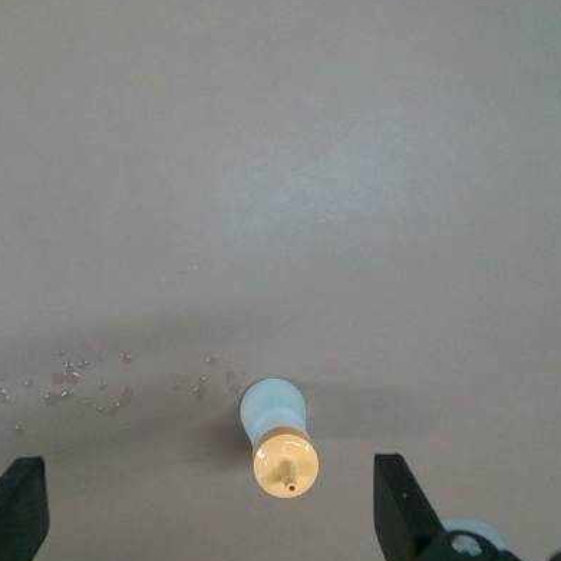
<question>Tell me how far the end effector's fingertips are from the bottle located at (280, 438). In centimetres, please. A rough figure will do.</question>
<answer>Approximately 30 cm.</answer>
